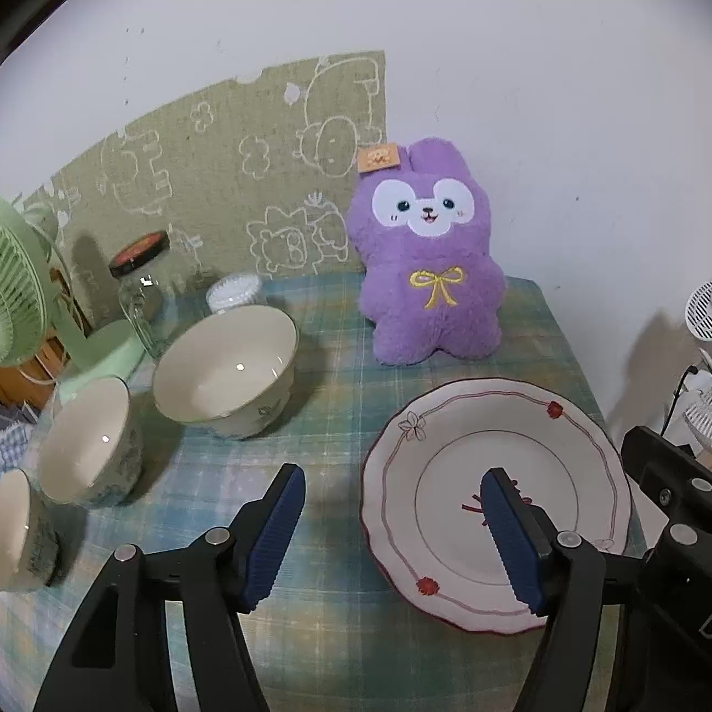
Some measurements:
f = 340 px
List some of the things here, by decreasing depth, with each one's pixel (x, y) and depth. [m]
small white container: [233, 291], 0.282 m
white bowl: [231, 373], 0.269 m
glass jar: [159, 311], 0.263 m
purple plush toy: [420, 228], 0.254 m
white plate: [422, 520], 0.203 m

